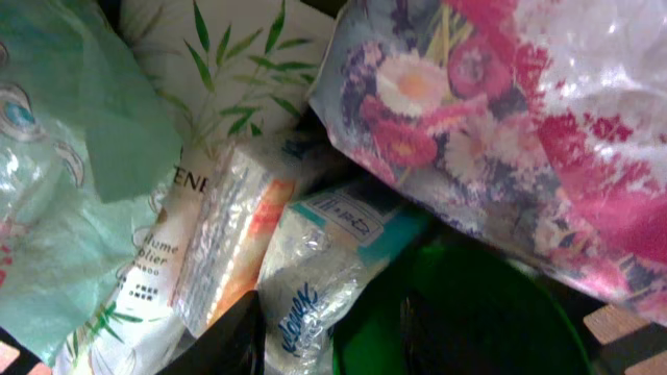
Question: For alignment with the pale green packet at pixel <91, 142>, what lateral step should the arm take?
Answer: 5.3 centimetres to the left, roughly.

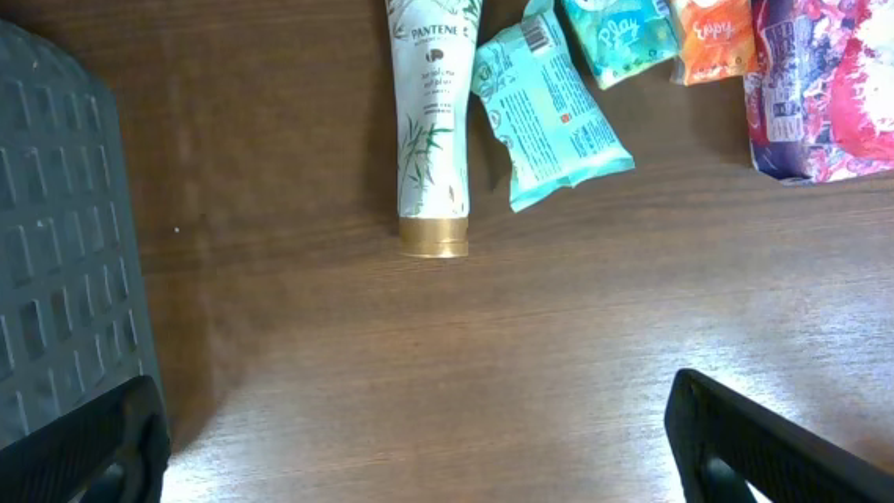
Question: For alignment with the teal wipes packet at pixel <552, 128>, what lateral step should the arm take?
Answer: 8.5 centimetres to the right, roughly.

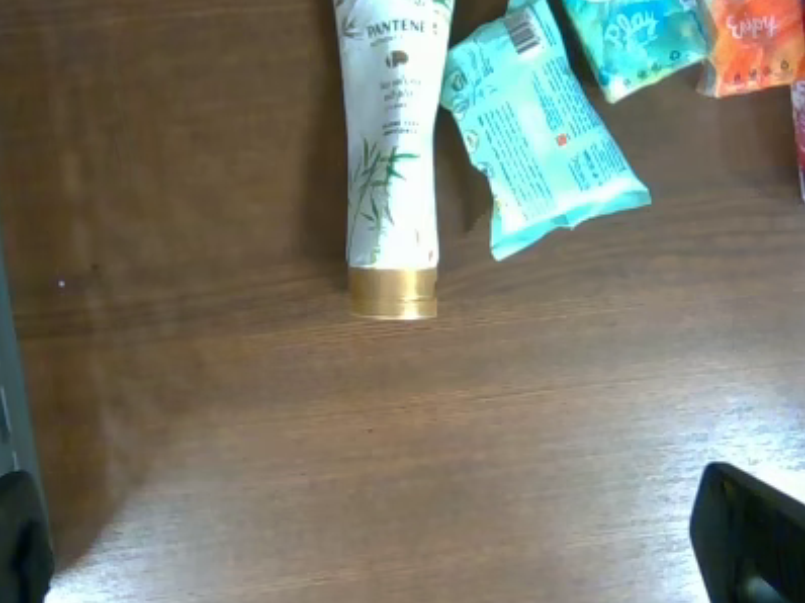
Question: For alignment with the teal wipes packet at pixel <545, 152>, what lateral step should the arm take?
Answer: 8.5 centimetres to the right, roughly.

